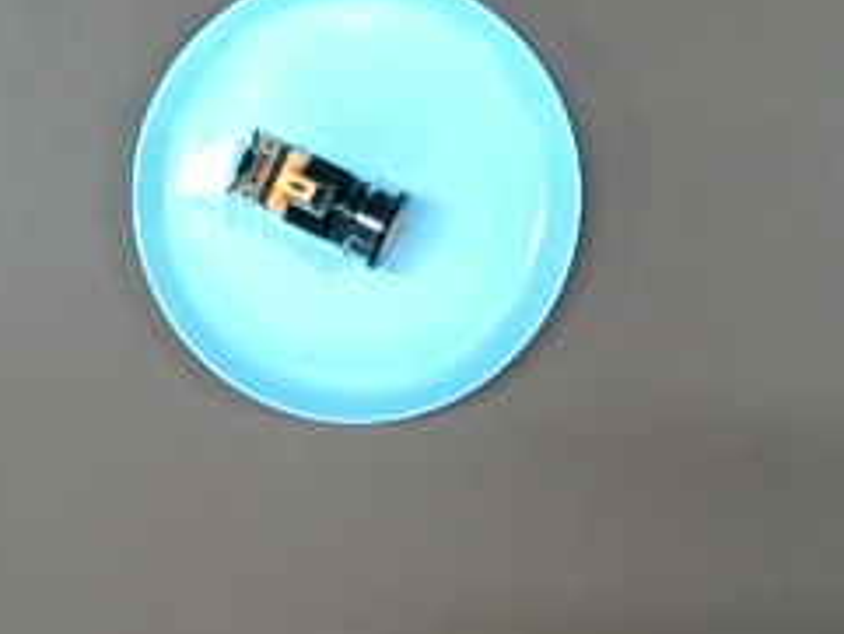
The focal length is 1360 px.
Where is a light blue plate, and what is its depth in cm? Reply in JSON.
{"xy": [376, 68], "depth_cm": 56.5}
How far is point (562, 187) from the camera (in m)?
0.563
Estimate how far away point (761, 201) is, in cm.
57.6
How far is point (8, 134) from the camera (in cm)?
57.7
